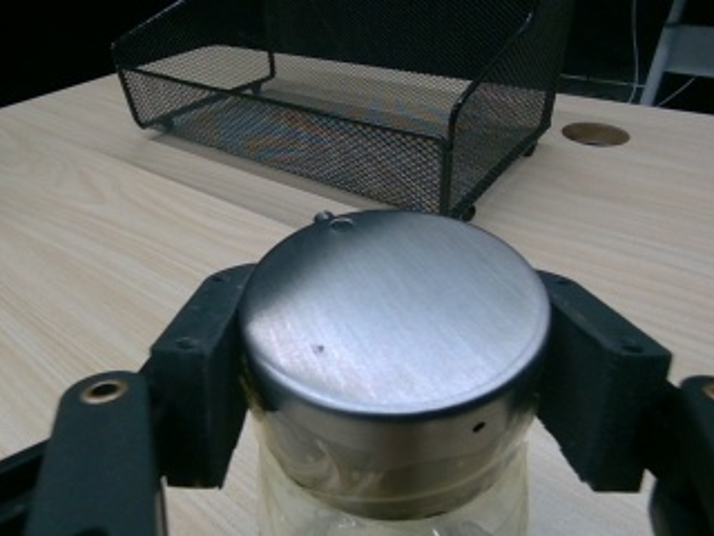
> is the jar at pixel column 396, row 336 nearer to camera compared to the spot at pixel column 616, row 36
yes
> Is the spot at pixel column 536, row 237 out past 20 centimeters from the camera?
yes
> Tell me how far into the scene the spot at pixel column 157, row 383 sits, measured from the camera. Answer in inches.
2.6 inches
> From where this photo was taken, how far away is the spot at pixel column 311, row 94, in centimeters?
49.0 centimeters
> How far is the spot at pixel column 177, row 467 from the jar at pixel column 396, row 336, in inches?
1.5 inches
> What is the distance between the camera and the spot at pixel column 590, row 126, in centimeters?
40.1 centimeters
